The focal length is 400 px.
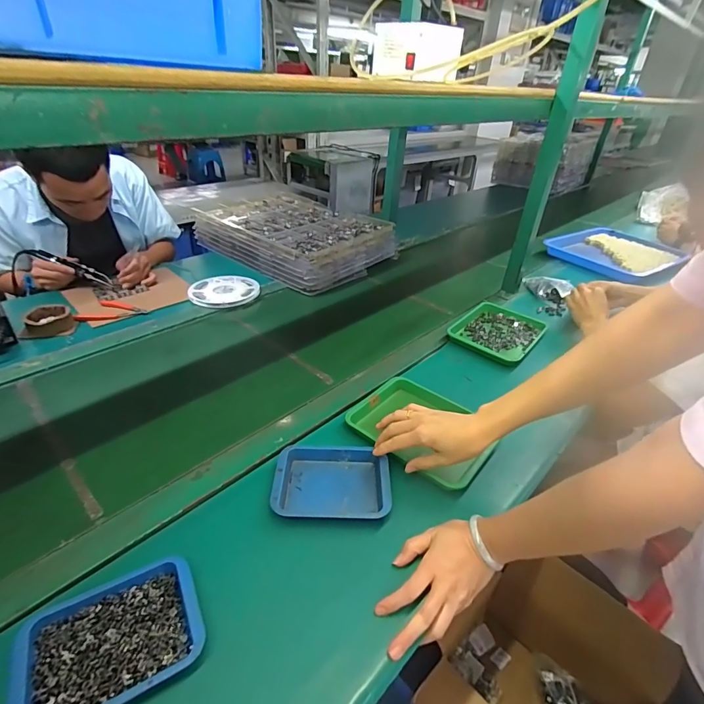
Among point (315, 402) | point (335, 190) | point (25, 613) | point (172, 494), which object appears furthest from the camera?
point (335, 190)

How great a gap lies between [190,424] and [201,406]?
0.033m

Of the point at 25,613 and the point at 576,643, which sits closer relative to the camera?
the point at 25,613

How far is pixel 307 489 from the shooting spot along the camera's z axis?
564 mm

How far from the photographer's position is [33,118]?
29.7 centimetres

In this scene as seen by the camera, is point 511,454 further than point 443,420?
Yes

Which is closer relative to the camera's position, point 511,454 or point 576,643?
point 511,454

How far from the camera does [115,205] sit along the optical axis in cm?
112.3

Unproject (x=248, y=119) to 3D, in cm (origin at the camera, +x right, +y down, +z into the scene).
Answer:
(-10.9, -24.4, 42.3)

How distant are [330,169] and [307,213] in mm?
1285

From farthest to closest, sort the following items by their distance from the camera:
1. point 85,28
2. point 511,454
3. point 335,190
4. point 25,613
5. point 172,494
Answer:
1. point 335,190
2. point 511,454
3. point 172,494
4. point 25,613
5. point 85,28

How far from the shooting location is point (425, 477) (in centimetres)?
57.8

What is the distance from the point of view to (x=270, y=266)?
1.136 metres

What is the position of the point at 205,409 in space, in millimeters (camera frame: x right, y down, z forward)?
(-241, 95, 664)

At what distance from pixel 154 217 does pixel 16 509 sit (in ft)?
3.110

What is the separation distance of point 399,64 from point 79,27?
825 mm

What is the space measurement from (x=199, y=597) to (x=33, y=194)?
1.147 m

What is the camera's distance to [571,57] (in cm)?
83.2

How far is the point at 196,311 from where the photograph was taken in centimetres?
97.8

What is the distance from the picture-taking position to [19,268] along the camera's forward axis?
107.6 cm

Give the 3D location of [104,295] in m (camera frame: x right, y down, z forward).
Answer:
(-0.619, -0.141, 1.007)

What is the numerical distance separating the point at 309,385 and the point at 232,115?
46.8cm

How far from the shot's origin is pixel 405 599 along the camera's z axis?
431 mm
